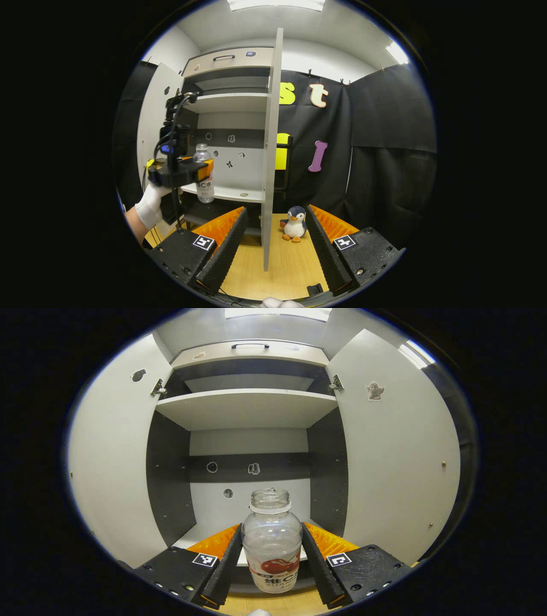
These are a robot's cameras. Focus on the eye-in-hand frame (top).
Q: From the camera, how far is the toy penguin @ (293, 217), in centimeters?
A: ~57.4 cm
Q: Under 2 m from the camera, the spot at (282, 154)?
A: yep
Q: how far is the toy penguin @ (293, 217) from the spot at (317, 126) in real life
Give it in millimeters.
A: ~850 mm
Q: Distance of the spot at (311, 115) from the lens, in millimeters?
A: ~992 mm
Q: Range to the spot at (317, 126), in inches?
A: ~40.2 in
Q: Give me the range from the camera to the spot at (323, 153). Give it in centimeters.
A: ~107.0 cm
